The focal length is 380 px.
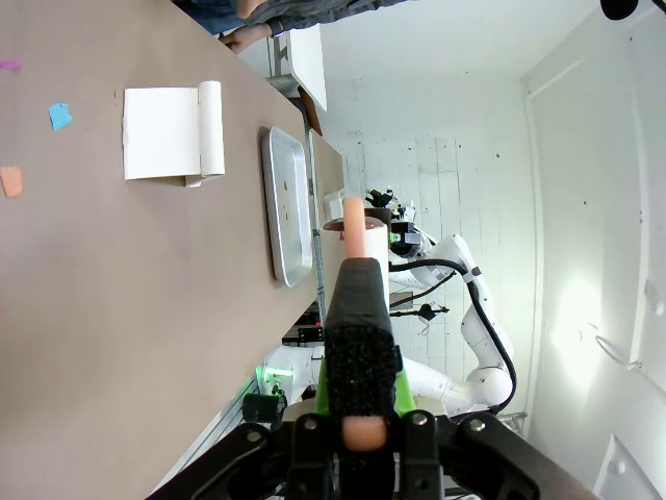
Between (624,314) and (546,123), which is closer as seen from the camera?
(624,314)

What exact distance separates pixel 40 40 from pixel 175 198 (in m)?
0.27

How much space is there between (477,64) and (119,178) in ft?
11.67

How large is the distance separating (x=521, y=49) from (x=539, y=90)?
0.53 meters

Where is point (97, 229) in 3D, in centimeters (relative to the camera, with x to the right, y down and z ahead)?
(-22.3, -2.5, 30.9)

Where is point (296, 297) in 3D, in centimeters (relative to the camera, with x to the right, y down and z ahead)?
(-9.5, 10.7, 97.0)

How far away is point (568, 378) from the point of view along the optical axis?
112.80 inches

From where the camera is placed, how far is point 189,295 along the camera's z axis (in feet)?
1.56

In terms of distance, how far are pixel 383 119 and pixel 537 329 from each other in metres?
2.78

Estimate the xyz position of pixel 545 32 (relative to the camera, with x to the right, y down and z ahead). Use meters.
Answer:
(1.627, -1.703, 2.206)

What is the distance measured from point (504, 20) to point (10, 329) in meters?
3.03

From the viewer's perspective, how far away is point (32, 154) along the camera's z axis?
0.23 meters

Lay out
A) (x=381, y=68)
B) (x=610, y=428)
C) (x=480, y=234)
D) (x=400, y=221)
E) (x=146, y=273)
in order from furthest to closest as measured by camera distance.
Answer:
(x=480, y=234) > (x=381, y=68) > (x=610, y=428) > (x=400, y=221) > (x=146, y=273)

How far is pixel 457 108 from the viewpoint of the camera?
3.48 metres

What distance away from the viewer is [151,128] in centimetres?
35.8

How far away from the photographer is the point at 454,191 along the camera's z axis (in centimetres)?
365.4

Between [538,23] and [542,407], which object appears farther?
[542,407]

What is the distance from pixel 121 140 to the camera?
0.34 metres

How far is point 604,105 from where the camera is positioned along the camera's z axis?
1.98 meters

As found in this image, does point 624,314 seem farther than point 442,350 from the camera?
No

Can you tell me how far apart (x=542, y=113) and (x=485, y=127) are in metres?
0.63

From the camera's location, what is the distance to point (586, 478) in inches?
89.02

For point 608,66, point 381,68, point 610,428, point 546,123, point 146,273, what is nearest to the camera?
point 146,273
